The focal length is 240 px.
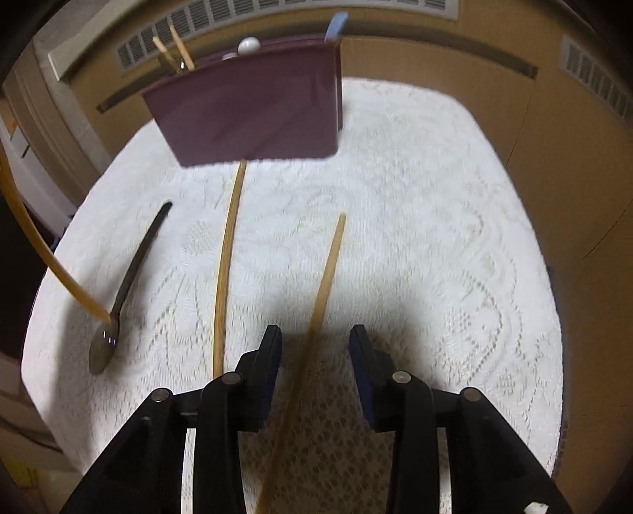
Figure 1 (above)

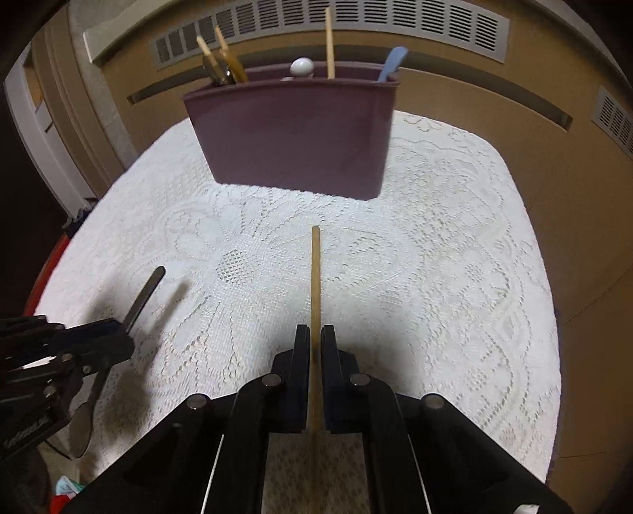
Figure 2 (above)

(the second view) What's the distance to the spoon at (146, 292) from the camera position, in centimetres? 13.2
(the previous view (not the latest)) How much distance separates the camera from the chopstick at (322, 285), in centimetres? 14.0
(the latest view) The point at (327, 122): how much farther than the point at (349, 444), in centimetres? 4.6
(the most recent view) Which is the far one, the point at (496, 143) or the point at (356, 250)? point at (496, 143)
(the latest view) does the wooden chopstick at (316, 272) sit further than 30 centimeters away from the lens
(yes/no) No.
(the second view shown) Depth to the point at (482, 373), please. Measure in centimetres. 11.6
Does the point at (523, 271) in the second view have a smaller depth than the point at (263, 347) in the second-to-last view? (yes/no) No.
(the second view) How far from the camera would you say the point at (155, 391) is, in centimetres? 12.5
